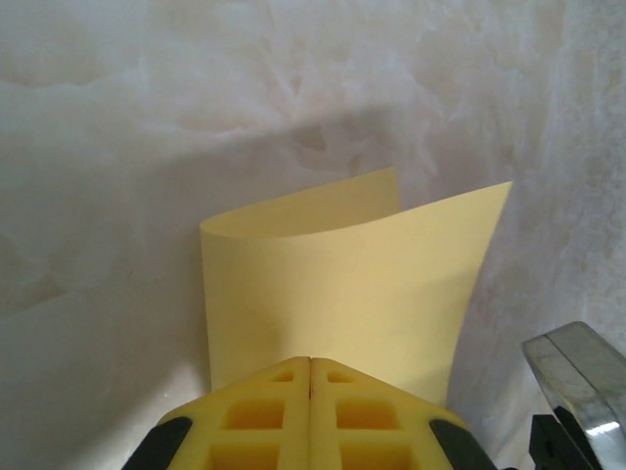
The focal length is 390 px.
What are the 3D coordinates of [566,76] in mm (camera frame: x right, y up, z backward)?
(197, 122, -287)

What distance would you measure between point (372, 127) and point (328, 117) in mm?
23

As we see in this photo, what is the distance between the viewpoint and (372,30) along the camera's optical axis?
14.5cm

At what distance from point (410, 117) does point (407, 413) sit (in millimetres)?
128

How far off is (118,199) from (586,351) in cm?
15.4

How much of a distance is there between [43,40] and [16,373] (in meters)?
0.07

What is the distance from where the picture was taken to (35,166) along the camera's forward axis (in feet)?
0.26

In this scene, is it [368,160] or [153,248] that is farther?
[368,160]

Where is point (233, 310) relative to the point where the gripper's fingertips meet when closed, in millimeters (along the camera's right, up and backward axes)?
(-19, 17, 1)

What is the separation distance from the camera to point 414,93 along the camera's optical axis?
0.533 ft

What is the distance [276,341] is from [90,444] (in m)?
0.05

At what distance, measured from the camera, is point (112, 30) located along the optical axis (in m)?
0.09

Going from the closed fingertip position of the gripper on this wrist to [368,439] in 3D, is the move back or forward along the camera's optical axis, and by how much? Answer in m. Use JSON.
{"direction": "back", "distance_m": 0.034}

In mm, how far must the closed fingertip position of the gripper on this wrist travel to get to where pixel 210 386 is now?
30

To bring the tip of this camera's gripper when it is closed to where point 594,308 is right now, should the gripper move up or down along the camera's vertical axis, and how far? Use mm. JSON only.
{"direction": "down", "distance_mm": 30}

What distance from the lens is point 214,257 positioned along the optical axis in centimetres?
10.1

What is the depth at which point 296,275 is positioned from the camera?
9.5 centimetres

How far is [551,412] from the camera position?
27.9cm

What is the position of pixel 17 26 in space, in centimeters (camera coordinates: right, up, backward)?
(-5.8, 4.2, -7.6)

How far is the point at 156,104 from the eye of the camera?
9.4 cm

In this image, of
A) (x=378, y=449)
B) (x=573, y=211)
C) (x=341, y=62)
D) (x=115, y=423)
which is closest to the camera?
(x=378, y=449)

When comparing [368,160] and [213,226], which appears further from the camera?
[368,160]

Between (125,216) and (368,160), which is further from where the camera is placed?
(368,160)

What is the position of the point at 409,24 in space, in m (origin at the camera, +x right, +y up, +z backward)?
(0.043, 0.089, -0.159)

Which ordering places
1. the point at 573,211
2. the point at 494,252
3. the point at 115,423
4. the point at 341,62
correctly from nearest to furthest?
1. the point at 115,423
2. the point at 341,62
3. the point at 494,252
4. the point at 573,211

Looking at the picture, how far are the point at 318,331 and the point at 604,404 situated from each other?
9.3 cm

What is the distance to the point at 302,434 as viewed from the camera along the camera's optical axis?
61 millimetres
